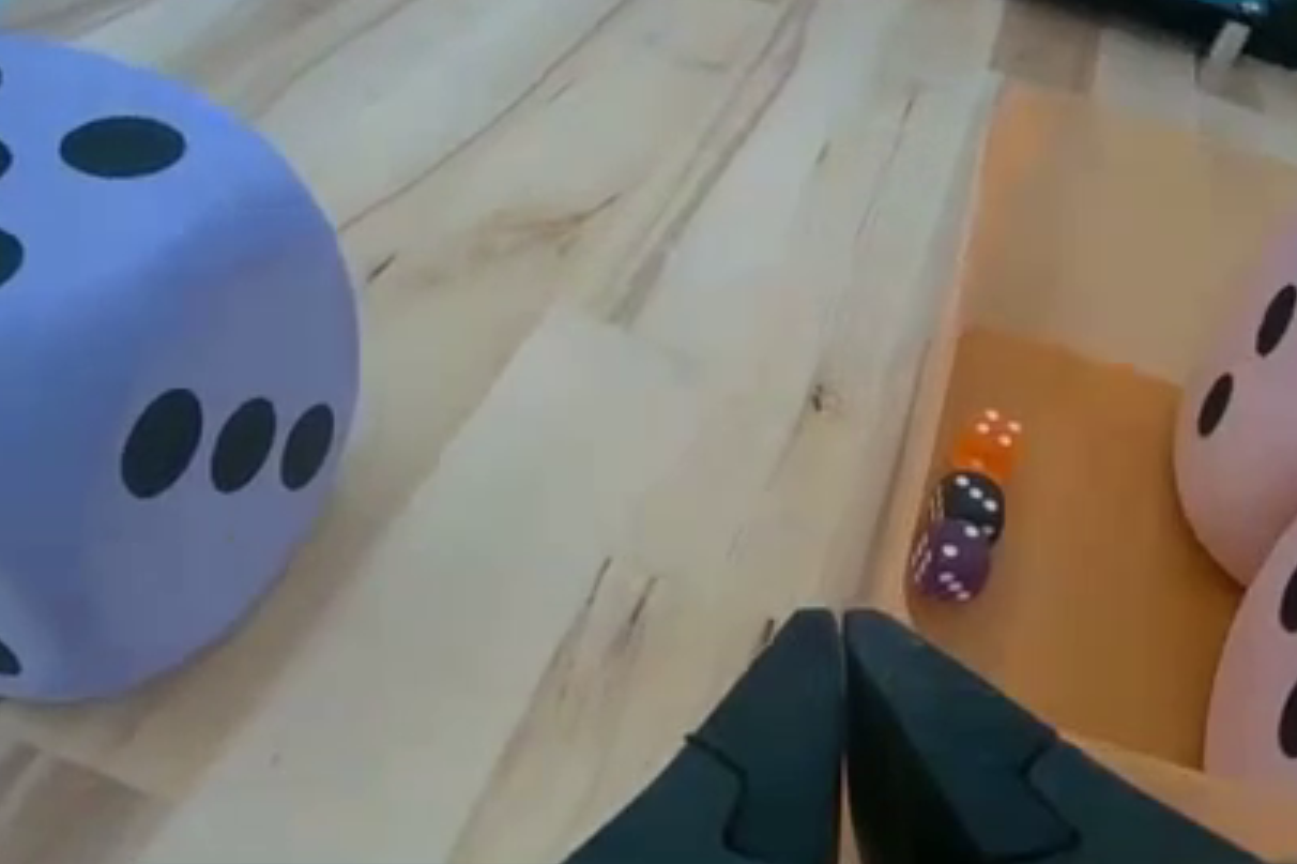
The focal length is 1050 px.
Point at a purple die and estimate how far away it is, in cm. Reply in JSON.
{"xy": [36, 297], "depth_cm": 13.3}
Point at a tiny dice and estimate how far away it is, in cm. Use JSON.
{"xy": [987, 448], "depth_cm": 24.5}
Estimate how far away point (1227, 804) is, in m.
0.140
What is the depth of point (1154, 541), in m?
0.254
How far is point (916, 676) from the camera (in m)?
0.088
